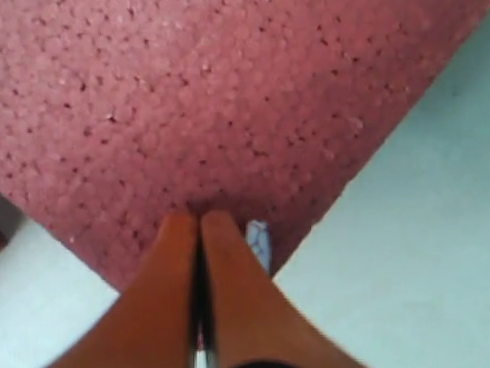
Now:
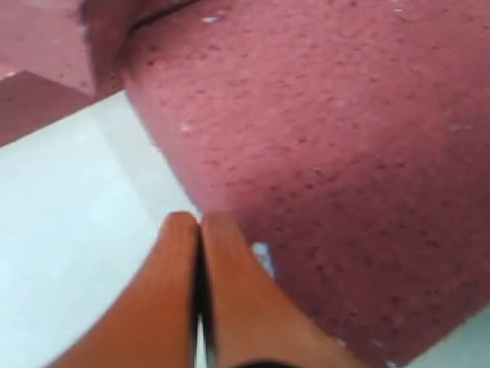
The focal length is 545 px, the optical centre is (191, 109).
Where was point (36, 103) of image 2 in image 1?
out of view
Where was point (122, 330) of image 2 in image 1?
on the gripper
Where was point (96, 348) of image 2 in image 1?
on the gripper
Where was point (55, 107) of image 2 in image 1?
out of view
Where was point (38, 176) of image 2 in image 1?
out of view
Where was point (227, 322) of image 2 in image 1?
on the gripper
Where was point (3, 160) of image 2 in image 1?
out of view
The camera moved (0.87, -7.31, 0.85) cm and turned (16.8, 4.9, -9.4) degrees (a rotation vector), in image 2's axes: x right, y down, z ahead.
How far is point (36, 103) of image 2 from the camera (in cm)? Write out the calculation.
Match in image 1: out of view, so can't triangulate
Estimated depth: about 18.3 cm
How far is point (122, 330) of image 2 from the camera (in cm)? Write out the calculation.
Match in image 1: it moves with the camera, so can't triangulate
Estimated depth: about 7.3 cm
